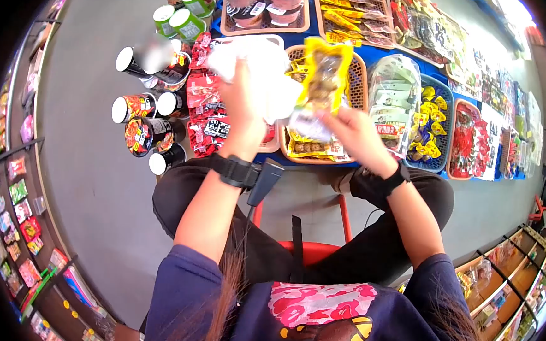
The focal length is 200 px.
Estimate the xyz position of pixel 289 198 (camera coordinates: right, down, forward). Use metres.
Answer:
(0.067, 0.117, 0.808)

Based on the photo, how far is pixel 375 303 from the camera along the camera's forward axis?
17.8 cm

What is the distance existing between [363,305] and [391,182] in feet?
0.58

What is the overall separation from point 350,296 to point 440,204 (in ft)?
0.80

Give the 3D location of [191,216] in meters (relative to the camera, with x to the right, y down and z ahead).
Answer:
(-0.110, 0.060, 0.240)

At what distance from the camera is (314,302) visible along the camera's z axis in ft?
0.72

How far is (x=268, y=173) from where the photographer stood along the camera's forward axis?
0.889ft

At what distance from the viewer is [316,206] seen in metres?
0.82

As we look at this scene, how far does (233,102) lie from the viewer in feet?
0.74

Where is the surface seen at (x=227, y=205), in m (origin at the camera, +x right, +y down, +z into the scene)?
(-0.061, 0.047, 0.256)

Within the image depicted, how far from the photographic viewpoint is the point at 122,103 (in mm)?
355

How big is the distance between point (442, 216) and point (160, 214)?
20.20 inches

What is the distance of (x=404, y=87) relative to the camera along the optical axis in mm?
442

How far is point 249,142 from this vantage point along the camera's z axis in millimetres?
245

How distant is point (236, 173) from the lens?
23.9 centimetres
